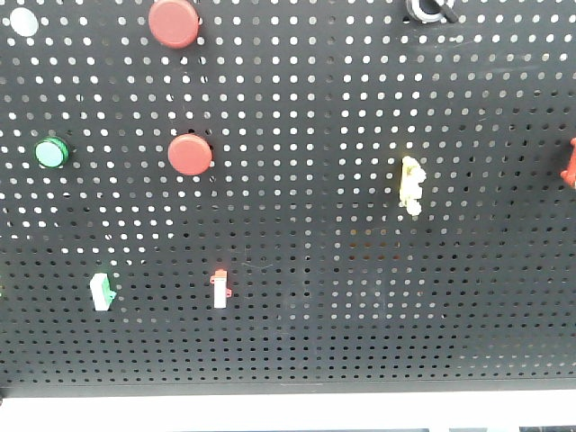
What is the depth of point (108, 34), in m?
0.373
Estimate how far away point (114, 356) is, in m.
0.537
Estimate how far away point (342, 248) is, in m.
0.473
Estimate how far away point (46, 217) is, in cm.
44.8
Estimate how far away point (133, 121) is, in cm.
40.6
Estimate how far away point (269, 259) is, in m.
0.477
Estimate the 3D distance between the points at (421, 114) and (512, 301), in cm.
25.1
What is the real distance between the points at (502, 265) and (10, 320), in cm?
55.5
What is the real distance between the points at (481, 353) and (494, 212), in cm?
18.9
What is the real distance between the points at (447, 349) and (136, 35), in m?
0.478
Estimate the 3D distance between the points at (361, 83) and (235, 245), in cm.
20.6
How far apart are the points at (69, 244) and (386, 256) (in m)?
0.334
